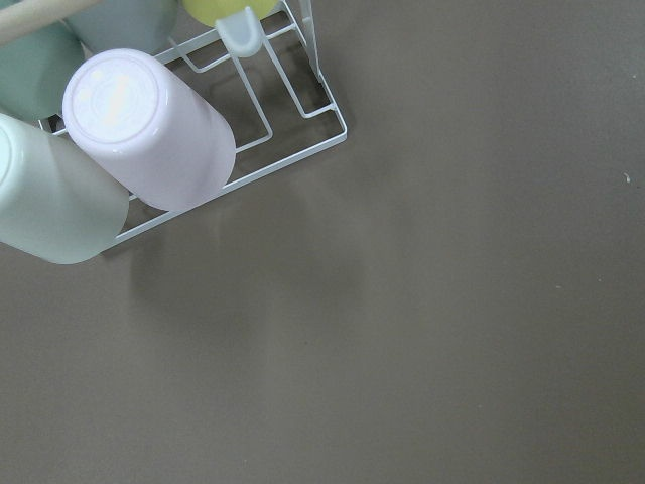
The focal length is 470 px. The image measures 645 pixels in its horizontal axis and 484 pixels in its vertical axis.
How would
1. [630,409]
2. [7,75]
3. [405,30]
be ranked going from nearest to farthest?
1. [7,75]
2. [630,409]
3. [405,30]

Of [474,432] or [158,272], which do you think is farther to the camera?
[158,272]

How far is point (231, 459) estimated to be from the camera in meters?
0.355

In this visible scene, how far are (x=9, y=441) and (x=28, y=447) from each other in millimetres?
16

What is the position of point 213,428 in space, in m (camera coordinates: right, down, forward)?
(-0.084, 0.140, 0.359)

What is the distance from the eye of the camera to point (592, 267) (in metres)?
0.363

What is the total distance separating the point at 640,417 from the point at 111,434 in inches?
15.76

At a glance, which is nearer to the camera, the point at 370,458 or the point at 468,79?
the point at 370,458

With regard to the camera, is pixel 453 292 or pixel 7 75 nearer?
pixel 7 75

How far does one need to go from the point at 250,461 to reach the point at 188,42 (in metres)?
0.339

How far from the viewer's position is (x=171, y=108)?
0.747 feet

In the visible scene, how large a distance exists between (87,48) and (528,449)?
431 millimetres

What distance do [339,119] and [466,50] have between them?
0.122 meters

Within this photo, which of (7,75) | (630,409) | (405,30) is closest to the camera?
(7,75)

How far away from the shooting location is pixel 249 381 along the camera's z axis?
36.2cm

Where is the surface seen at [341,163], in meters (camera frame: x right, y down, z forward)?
(0.015, -0.066, 0.383)

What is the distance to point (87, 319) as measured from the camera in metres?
0.374

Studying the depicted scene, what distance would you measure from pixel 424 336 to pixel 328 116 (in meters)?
0.193

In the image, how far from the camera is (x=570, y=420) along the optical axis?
0.348 meters

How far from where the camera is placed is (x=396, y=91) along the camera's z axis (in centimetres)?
38.9

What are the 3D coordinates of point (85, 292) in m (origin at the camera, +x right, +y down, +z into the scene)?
(-0.192, 0.039, 0.377)

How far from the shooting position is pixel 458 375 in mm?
356

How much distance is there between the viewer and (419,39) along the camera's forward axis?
0.395m
